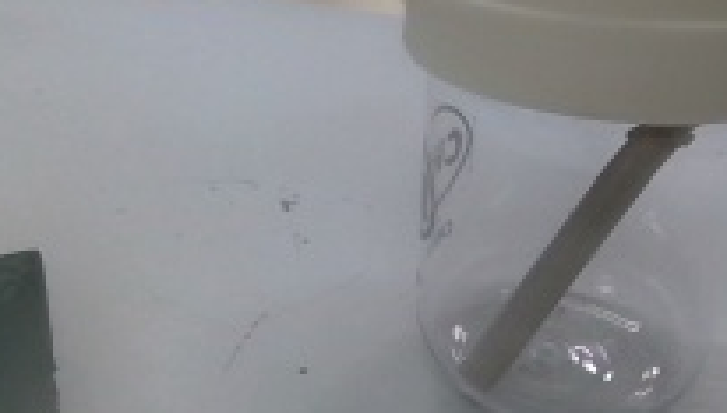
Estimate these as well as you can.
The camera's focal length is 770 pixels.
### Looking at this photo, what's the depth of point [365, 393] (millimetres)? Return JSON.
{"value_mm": 202}

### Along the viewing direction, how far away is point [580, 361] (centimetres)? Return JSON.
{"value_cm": 18.0}

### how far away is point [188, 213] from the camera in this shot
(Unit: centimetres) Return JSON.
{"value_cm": 27.9}

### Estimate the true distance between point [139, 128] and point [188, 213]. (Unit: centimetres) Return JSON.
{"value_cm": 8.3}

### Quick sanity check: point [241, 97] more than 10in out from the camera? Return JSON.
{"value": true}

